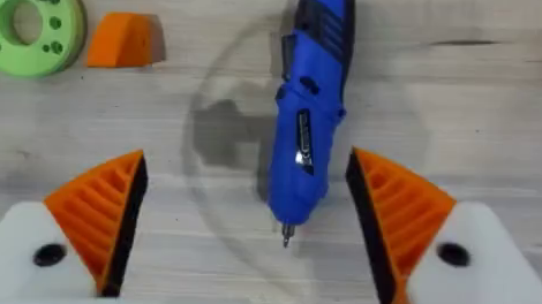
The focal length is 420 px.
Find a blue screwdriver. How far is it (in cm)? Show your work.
Location: (318, 42)
Edge pixels: (276, 101), (344, 109)
Span in pixels = √((344 - 276)² + (109 - 101)²) = 68 px
Actual span ≈ 5.2 cm
Depth = focal length × actual span / span in pixels = 420 × 5.2 / 68 = 32.1 cm
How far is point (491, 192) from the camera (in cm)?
36.5
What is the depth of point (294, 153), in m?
0.32
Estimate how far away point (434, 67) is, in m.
0.35
